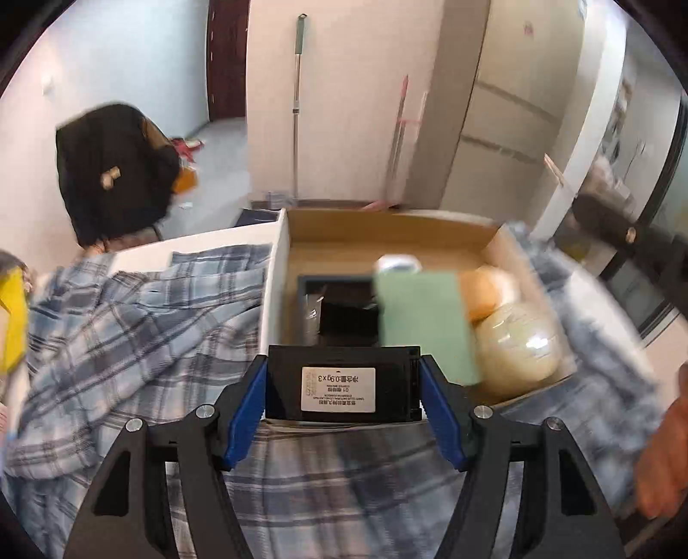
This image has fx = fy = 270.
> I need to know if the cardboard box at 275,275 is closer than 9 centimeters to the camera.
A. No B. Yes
A
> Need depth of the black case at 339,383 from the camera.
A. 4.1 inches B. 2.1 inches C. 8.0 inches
A
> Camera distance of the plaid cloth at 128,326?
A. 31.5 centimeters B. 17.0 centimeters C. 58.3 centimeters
B
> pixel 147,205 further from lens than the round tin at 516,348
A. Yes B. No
A
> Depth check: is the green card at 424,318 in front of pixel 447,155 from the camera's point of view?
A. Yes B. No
A
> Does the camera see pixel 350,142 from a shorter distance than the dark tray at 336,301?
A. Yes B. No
B
